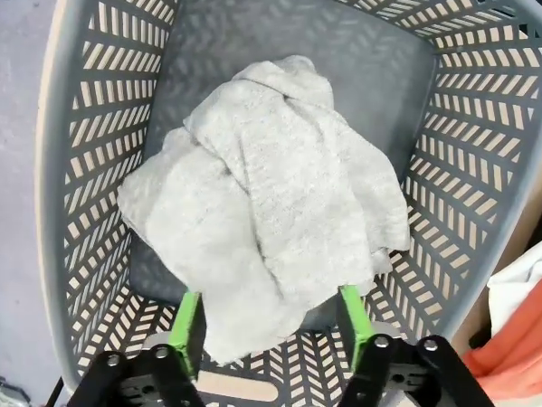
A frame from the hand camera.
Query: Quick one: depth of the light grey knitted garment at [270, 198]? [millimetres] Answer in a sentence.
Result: Along the camera's viewing axis, the light grey knitted garment at [270, 198] is 169 millimetres out.
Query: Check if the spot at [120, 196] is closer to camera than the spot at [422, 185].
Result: yes
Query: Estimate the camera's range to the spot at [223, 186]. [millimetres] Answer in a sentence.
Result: The camera depth at the spot at [223, 186] is 169 millimetres.
